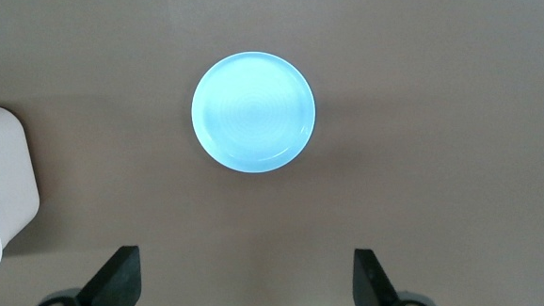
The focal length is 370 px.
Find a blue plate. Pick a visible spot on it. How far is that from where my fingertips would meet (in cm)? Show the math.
Where the fingertips would meet: pixel (250, 257), depth ≈ 16.4 cm
Blue plate: pixel (253, 113), depth ≈ 56.2 cm
Ahead = object depth − fingertip depth = 56.2 − 16.4 = 39.8 cm
Right of the fingertips ≈ -2.1 cm
Down from the fingertips ≈ -7.7 cm
Distance = √(ahead² + right² + down²) = √(39.8² + (-2.1)² + (-7.7)²) = 40.6 cm
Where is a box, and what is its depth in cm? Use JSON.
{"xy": [0, 179], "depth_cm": 46.7}
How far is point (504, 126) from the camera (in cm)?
58.3
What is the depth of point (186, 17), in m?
0.528
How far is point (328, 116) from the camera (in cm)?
56.9
